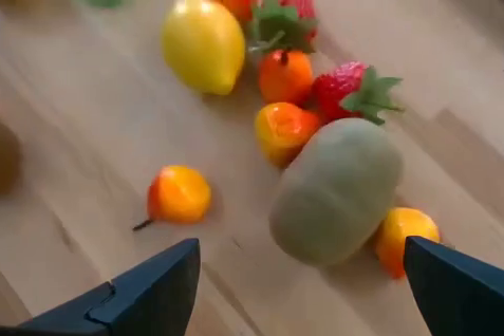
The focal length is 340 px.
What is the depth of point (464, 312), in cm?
7.8
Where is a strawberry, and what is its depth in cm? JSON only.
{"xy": [351, 90], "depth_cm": 16.7}
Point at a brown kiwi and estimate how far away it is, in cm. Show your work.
Location: (336, 190)
Edge pixels: (287, 252), (385, 133)
Size in the image = √((385 − 287)² + (252 − 133)²) = 154 px
True size ≈ 7.1 cm
Depth = focal length × true size / size in the image = 340 × 7.1 / 154 = 15.7 cm
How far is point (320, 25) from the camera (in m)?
0.20
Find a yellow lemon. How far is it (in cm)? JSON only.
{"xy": [203, 42], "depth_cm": 16.9}
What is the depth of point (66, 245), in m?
0.20
